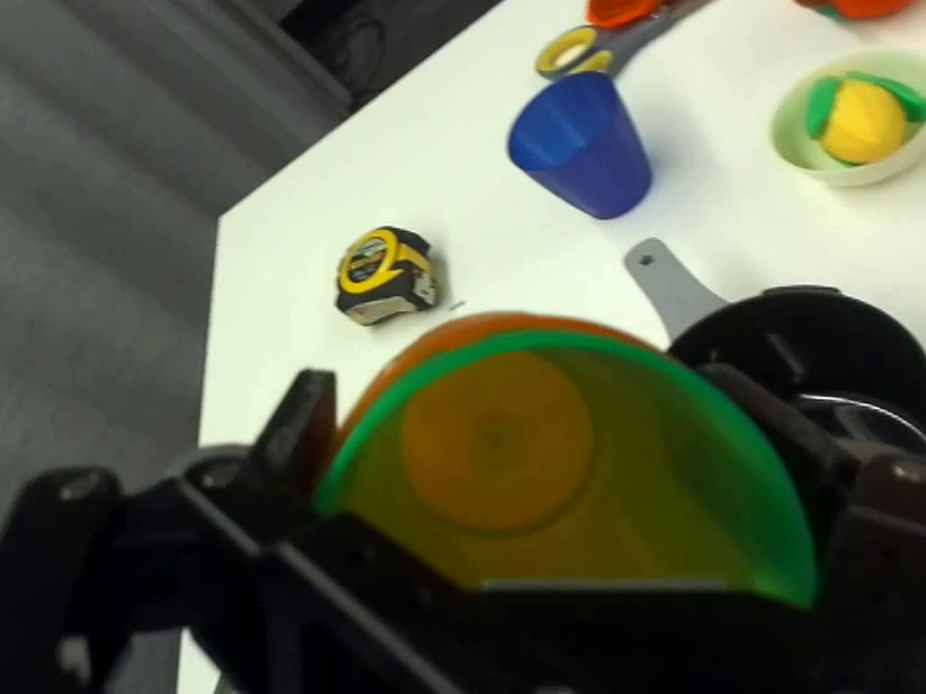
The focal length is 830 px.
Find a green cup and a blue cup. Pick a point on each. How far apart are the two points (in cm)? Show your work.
Green cup: at (759, 514), depth ≈ 14.0 cm
Blue cup: at (585, 153), depth ≈ 51.2 cm
Gap across the image ≈ 14.6 cm
Depth gap = 51.2 - 14.0 = 37.2 cm
Distance = √(gap across the image² + depth gap²) = √(14.6² + 37.2²) = 40.0 cm
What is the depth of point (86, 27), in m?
1.730
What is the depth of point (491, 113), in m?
0.736
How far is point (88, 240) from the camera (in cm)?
145.6
